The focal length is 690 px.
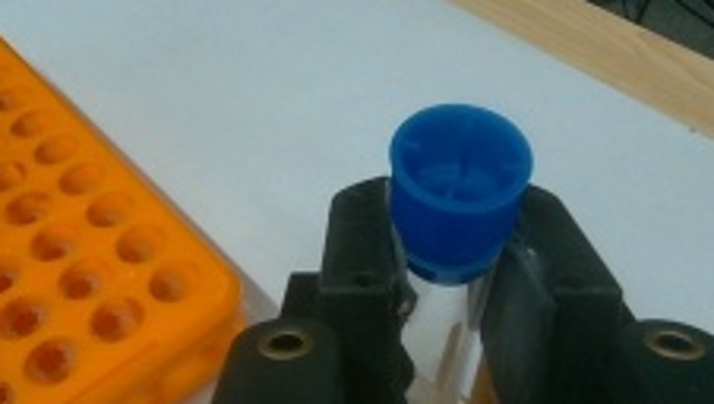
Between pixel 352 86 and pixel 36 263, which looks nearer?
pixel 36 263

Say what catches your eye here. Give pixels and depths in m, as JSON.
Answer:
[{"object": "blue cap", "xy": [456, 184], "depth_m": 0.070}]

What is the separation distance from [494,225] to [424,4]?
0.40 meters

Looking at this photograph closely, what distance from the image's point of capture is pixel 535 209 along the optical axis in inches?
3.40

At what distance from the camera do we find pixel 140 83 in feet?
1.29

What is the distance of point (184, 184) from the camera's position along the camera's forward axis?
0.34 meters

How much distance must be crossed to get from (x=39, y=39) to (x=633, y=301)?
36.8 centimetres

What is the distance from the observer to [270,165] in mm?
343

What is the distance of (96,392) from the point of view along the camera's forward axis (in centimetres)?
20.8

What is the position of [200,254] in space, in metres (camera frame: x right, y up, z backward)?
(-0.055, -0.018, -0.242)

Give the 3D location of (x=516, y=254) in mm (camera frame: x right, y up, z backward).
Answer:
(18, -6, -79)

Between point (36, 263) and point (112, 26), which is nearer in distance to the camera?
point (36, 263)

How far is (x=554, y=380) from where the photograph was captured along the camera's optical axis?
74mm

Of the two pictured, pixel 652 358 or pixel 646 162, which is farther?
pixel 646 162

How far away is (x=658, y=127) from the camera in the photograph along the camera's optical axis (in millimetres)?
358

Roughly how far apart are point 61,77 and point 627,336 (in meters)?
0.39

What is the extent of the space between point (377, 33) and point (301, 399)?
38.1 centimetres

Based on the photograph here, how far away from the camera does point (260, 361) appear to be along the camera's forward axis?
0.220 ft
